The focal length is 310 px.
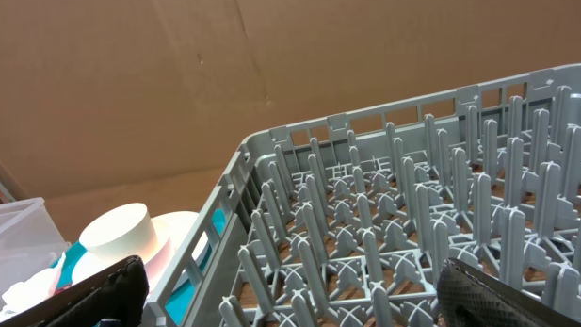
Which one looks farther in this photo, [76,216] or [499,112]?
[76,216]

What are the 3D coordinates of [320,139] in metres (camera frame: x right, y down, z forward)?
(0.049, -0.038, 0.495)

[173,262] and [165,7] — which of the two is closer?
[173,262]

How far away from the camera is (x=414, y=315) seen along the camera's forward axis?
0.763 feet

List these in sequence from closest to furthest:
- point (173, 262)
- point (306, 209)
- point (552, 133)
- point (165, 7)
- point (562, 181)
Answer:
point (173, 262) → point (306, 209) → point (562, 181) → point (552, 133) → point (165, 7)

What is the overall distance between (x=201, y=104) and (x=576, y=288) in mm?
601

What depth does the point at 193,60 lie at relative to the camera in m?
0.585

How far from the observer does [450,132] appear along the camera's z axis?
44.2 cm

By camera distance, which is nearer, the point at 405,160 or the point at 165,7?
the point at 405,160

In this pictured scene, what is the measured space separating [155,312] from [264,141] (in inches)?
12.26

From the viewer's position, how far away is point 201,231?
11.70 inches

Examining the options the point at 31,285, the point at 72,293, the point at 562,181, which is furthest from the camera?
the point at 31,285

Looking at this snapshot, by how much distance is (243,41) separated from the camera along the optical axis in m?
0.554

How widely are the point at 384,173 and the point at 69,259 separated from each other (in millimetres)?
510

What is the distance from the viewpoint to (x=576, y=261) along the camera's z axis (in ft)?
0.804

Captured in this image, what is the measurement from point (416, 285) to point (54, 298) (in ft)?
0.931

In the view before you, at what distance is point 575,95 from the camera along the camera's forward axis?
39.2cm

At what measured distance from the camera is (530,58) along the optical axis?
0.499 m

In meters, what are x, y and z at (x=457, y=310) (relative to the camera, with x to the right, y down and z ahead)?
(0.047, 0.041, 0.085)

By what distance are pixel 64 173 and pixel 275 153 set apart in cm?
62.9

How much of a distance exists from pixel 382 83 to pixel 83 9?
0.578m

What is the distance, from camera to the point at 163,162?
2.335 feet

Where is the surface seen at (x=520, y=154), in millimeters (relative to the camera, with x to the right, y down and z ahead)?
(232, -10, 304)
